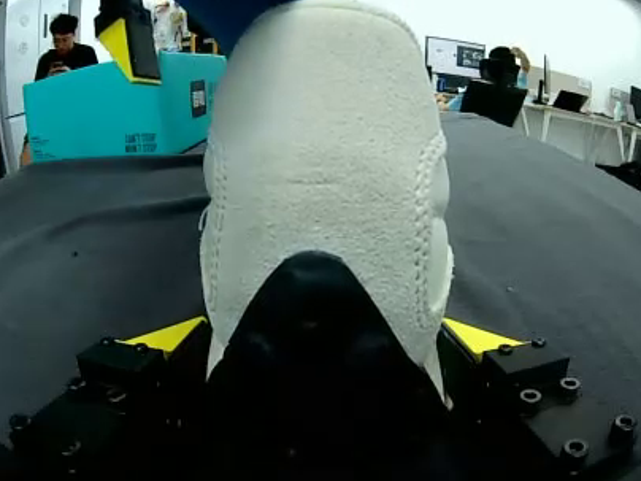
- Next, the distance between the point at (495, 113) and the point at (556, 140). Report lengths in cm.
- 173.4 cm
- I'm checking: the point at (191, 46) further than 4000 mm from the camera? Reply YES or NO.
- NO
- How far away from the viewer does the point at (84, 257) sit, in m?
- 0.184 m
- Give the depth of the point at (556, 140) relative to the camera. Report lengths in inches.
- 111.0 in
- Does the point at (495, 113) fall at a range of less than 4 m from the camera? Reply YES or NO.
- YES
